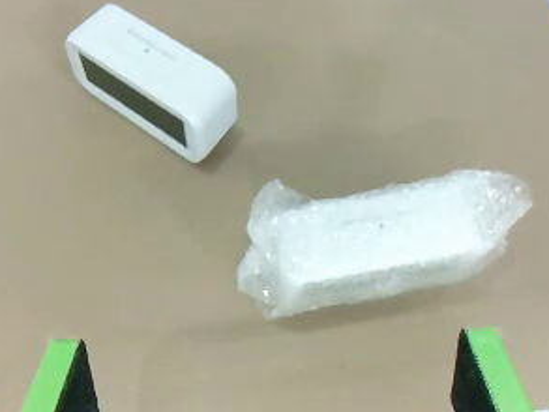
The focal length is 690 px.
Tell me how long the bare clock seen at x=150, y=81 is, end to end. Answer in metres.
about 0.140 meters
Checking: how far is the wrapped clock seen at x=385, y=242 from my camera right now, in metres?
about 0.418 meters
